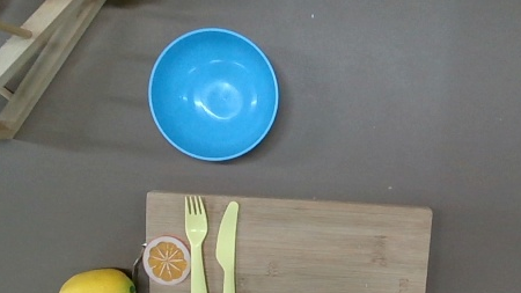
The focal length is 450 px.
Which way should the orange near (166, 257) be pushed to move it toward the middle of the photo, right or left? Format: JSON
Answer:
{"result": "right"}
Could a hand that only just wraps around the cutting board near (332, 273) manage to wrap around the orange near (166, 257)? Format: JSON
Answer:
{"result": "yes"}
